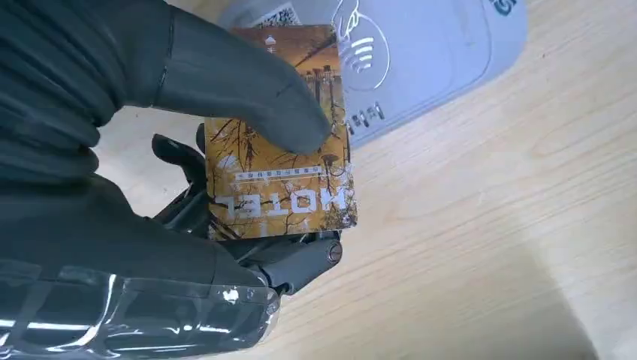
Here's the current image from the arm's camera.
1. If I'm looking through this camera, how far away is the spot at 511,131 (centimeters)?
About 19.5 cm
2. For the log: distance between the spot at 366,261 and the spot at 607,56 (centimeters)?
About 18.8 cm
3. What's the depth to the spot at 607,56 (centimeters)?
About 17.6 cm
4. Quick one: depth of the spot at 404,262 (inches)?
About 9.6 in
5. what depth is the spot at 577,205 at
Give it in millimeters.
About 227 mm
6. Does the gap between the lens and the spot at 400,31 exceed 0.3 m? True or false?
False
